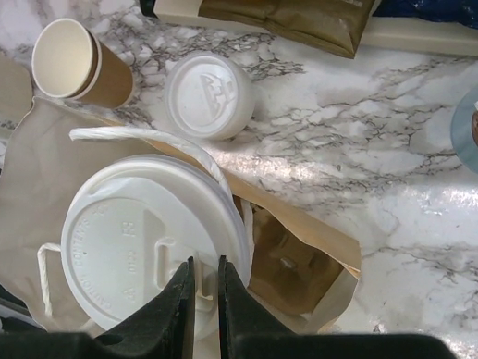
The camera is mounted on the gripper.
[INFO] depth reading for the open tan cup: 0.40 metres
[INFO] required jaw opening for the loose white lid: 0.11 metres
